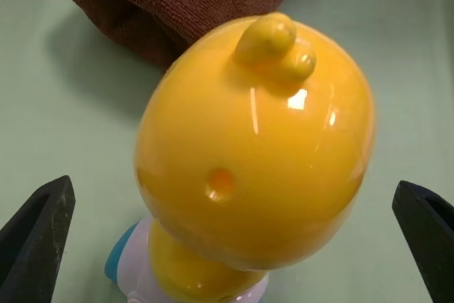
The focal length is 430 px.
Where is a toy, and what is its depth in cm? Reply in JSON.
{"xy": [254, 154], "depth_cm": 7.4}
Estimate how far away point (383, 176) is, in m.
0.202
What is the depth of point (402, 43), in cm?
23.4
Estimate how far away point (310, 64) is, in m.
0.069
